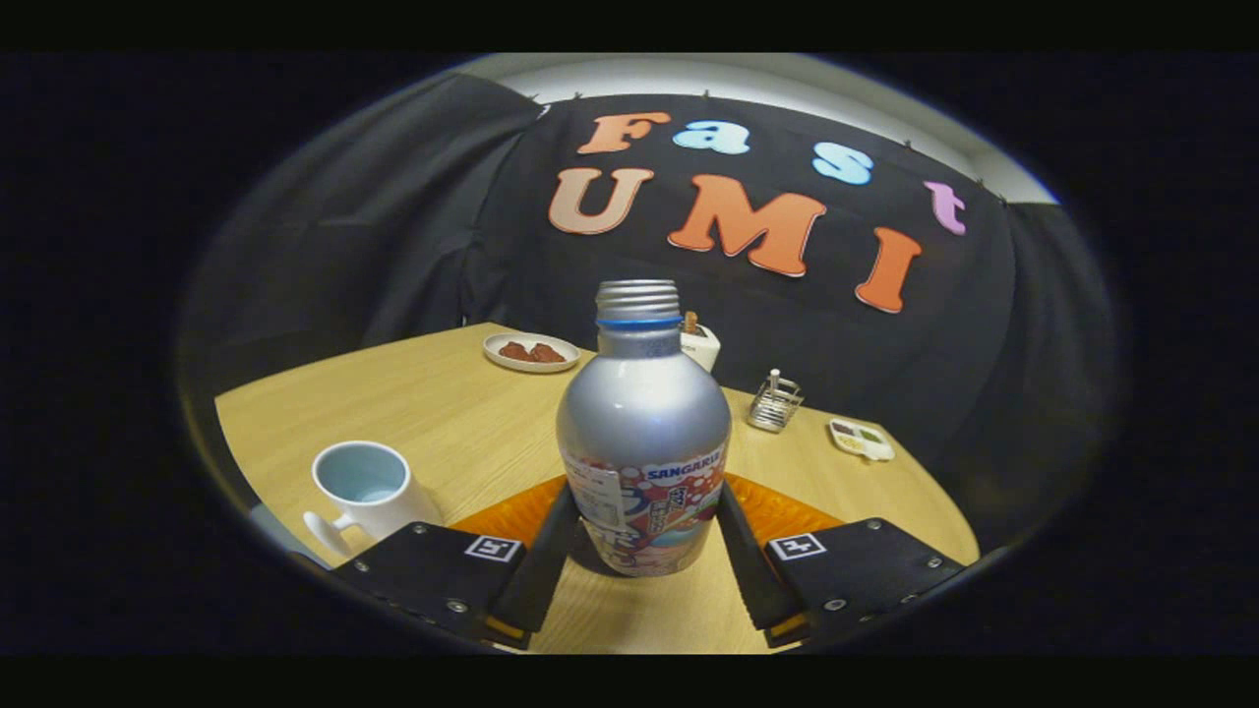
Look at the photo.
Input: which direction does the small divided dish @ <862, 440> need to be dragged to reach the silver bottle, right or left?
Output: left
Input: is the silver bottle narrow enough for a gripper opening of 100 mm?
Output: yes
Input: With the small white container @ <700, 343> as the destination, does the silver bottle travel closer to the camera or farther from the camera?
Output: farther
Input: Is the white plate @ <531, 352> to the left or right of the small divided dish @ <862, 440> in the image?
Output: left
